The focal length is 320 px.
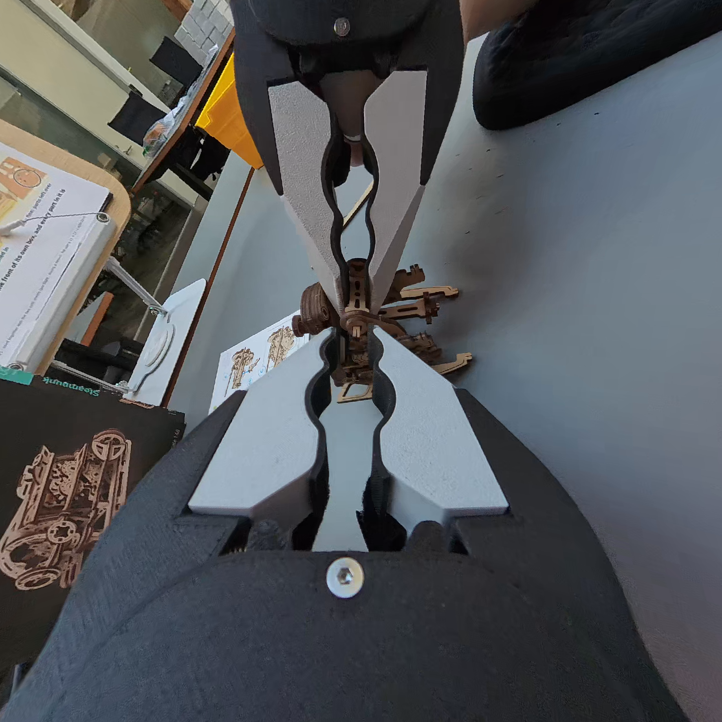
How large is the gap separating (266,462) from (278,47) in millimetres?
158

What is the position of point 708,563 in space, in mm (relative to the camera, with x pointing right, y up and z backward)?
(106, -62, -100)

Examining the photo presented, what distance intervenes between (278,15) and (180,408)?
36.0 centimetres

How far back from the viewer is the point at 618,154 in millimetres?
166

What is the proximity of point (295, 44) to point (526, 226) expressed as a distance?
14.2cm

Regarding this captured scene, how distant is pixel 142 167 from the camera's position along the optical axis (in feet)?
12.76

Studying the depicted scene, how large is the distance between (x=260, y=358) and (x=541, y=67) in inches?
11.58

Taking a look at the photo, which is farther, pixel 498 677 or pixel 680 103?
pixel 680 103

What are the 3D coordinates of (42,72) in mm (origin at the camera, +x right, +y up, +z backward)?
(-3379, 3054, -3254)

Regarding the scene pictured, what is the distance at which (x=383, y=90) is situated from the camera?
126mm

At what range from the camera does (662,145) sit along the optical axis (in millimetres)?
154

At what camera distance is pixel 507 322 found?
167 mm

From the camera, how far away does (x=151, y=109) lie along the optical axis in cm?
246.2

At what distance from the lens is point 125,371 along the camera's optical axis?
1.20 meters

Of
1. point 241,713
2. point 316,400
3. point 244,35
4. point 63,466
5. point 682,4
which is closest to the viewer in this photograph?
point 241,713

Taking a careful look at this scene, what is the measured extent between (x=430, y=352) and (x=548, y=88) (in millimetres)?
180

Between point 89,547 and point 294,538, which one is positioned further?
point 89,547

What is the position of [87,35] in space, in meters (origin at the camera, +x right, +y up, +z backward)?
(-3.126, 3.718, -3.518)

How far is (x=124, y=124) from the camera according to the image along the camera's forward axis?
93.92 inches

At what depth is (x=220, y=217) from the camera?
571 millimetres

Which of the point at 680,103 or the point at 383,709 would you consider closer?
the point at 383,709

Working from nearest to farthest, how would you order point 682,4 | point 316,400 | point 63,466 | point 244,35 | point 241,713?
1. point 241,713
2. point 316,400
3. point 244,35
4. point 682,4
5. point 63,466

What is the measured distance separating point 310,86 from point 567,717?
193 mm
